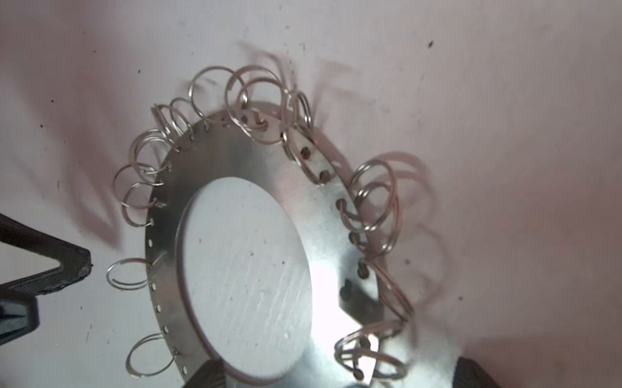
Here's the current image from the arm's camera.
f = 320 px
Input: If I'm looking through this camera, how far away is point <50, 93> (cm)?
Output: About 27.0 cm.
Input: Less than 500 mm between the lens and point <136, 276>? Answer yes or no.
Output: yes
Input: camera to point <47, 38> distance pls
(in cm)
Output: That's 26.8 cm.
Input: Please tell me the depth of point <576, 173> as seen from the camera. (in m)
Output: Looks like 0.077 m.
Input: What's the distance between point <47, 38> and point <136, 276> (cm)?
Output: They're about 19.4 cm apart.
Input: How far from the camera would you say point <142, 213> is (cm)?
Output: It's roughly 20.1 cm from the lens.
